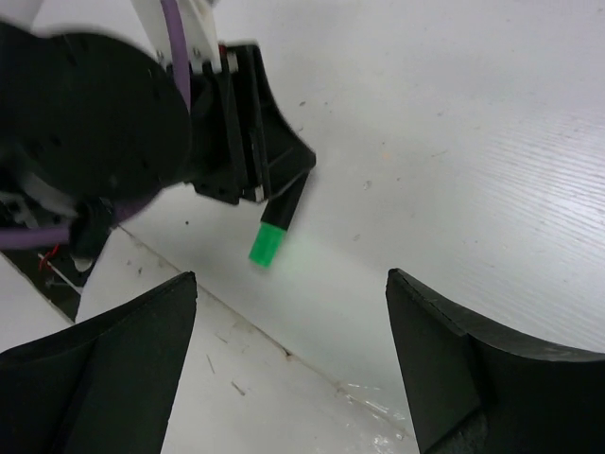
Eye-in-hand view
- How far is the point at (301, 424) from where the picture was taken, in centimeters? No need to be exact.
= 31
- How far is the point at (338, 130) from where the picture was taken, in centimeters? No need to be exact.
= 34
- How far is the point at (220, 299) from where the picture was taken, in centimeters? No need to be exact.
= 36
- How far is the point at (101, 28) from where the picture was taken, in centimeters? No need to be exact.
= 51
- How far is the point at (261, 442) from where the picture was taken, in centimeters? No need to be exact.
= 32
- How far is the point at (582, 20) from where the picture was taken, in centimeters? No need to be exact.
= 28
